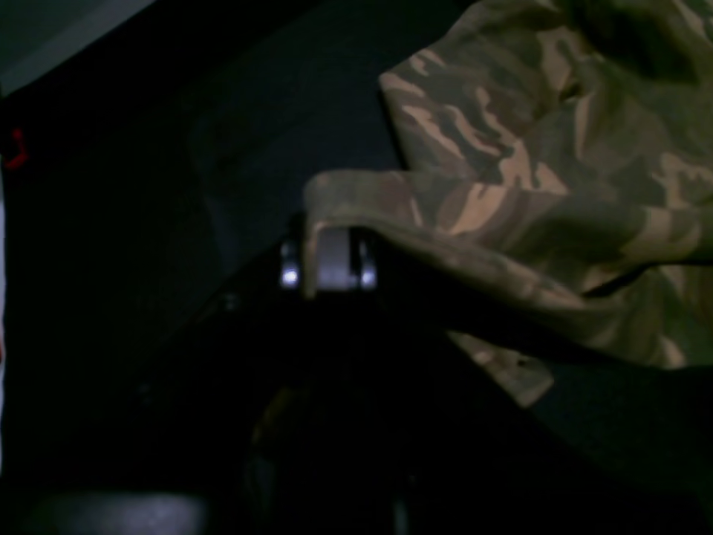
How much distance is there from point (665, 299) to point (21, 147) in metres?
0.600

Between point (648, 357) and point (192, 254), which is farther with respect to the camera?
point (192, 254)

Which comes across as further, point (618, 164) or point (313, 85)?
point (313, 85)

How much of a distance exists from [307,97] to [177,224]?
0.153 m

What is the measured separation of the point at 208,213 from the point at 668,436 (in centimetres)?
32.4

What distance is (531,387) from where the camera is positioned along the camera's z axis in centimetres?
22.1

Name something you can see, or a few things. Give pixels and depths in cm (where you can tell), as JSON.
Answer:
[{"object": "cloth", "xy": [547, 186]}, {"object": "red clamp", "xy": [16, 149], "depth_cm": 42.8}]

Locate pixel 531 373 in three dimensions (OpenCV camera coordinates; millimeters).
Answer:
(93, 57, 223)

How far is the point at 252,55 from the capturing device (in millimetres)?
380

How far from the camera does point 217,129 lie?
1.175 feet

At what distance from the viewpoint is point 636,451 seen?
20.4 centimetres

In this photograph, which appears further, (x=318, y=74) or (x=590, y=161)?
(x=318, y=74)

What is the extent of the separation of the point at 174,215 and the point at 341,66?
0.189m

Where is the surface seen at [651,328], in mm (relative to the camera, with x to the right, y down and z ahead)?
(145, 30, 209)

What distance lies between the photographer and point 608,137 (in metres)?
0.252

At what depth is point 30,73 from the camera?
0.484 meters

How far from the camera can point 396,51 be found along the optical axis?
0.326 metres

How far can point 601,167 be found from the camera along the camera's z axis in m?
0.245
